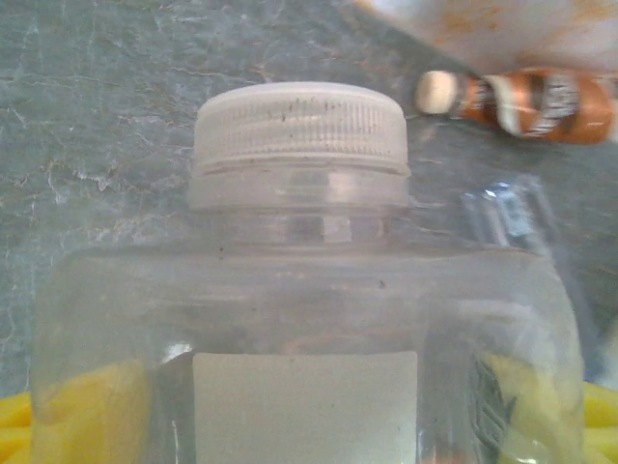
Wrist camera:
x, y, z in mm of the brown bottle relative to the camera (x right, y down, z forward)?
(184, -100, 292)
